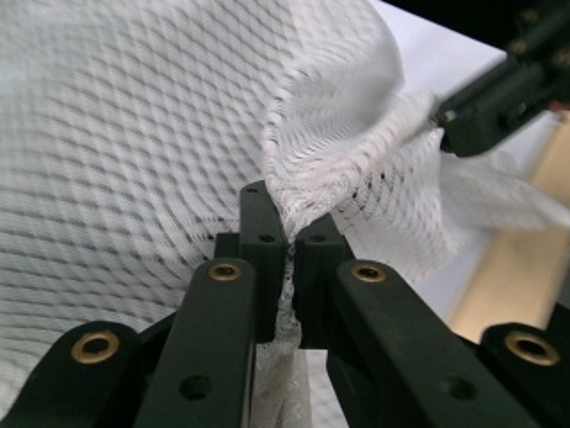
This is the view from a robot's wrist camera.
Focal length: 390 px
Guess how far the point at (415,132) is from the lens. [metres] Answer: Approximately 0.176 metres.
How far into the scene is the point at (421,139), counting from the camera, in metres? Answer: Approximately 0.176 metres.
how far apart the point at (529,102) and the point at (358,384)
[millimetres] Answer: Approximately 151 millimetres.
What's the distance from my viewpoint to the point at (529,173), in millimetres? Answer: Approximately 320 millimetres.
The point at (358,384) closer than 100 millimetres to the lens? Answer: Yes.
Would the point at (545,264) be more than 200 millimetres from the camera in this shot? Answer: Yes.
